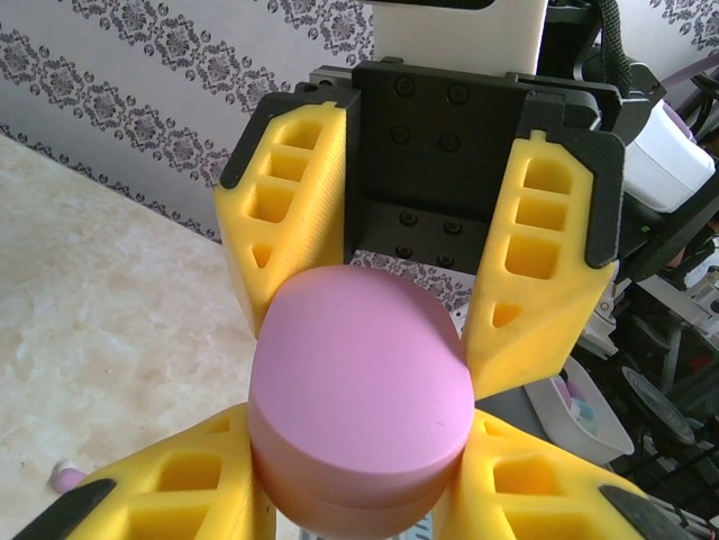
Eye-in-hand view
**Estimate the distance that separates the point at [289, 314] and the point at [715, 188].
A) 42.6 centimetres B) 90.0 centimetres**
A

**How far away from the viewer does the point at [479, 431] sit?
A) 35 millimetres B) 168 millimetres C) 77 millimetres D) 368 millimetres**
C

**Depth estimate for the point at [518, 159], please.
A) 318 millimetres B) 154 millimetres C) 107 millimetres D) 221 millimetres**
C

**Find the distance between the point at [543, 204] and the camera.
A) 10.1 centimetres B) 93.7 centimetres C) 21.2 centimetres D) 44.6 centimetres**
A

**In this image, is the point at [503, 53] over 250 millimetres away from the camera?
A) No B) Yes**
A

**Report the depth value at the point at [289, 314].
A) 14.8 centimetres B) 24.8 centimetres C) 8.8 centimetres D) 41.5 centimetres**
C

